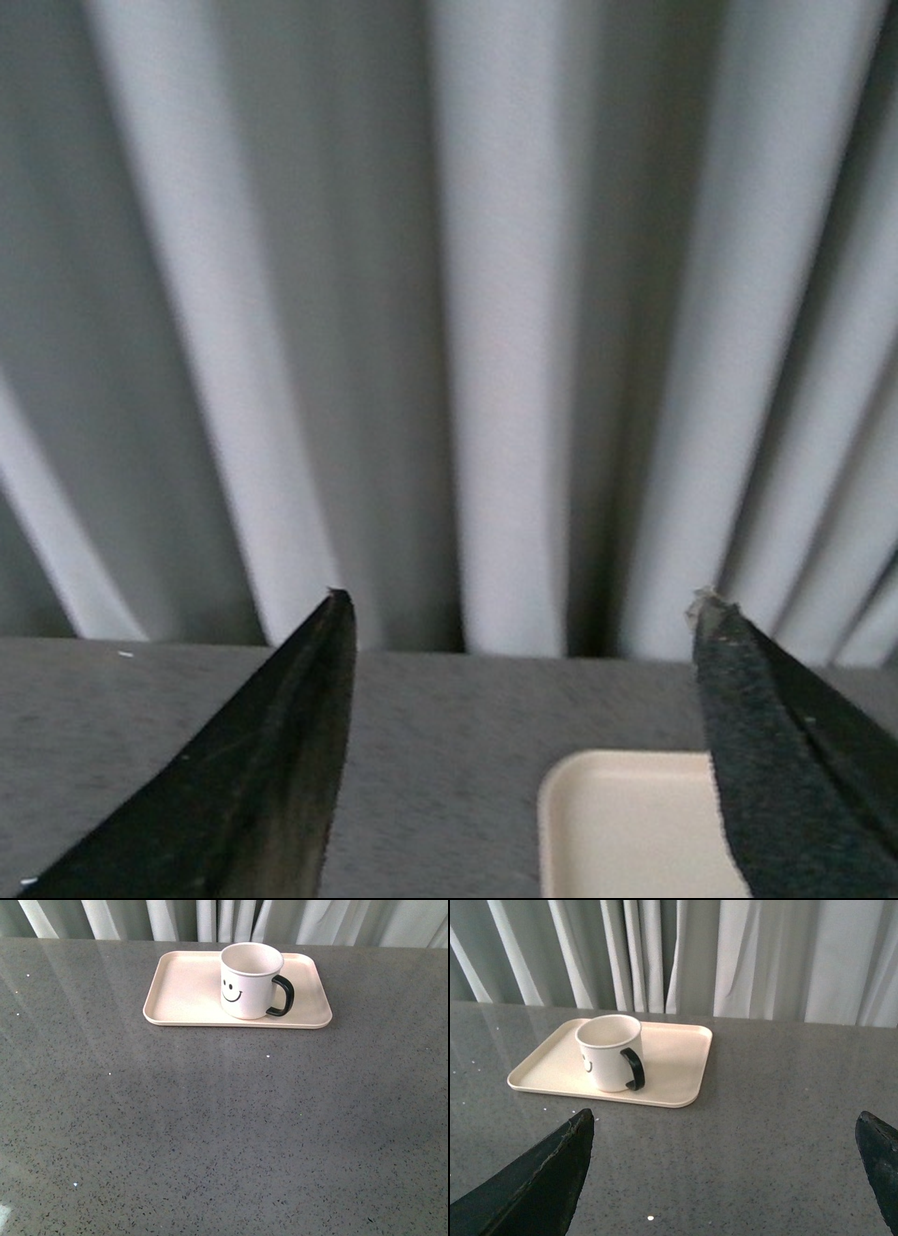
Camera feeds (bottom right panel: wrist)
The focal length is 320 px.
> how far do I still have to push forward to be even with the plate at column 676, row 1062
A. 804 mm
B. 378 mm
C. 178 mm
B
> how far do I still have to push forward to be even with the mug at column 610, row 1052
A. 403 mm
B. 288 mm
B
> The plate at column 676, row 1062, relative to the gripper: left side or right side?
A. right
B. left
B
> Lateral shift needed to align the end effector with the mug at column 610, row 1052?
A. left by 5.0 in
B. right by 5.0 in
A
